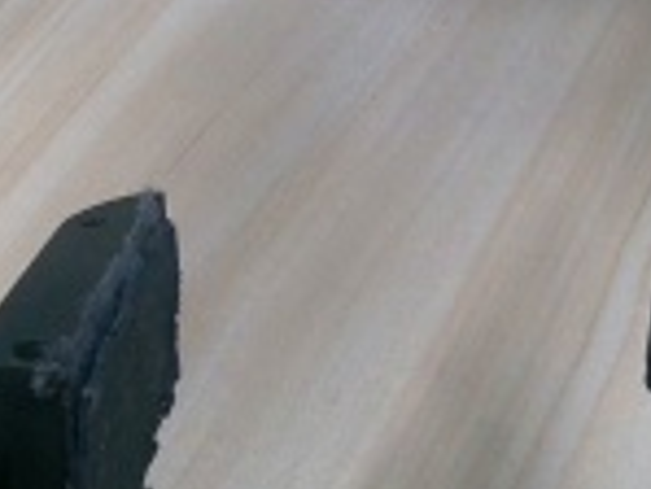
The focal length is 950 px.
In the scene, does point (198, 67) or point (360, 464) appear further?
point (198, 67)

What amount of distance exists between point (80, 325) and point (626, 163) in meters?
0.128

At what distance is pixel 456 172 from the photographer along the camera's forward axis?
6.94 inches

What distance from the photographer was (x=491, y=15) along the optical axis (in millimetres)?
194

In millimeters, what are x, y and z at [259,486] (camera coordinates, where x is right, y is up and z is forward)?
(-10, -38, 150)

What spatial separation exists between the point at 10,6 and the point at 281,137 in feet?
0.226

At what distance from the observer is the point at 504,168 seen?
0.176m

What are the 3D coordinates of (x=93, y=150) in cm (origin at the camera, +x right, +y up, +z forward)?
(-4.4, 1.8, 18.2)

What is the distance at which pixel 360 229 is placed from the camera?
0.172 meters

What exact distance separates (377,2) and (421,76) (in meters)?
0.022

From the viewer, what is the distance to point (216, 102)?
0.612 feet

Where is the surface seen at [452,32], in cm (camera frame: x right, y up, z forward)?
(2.6, 4.3, 19.2)

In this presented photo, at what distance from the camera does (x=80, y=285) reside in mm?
79

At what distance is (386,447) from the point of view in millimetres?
152

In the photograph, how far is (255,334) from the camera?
0.163 meters

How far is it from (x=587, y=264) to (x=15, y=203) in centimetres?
10.5

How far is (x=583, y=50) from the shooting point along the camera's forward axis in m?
0.188

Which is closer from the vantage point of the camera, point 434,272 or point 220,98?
point 434,272
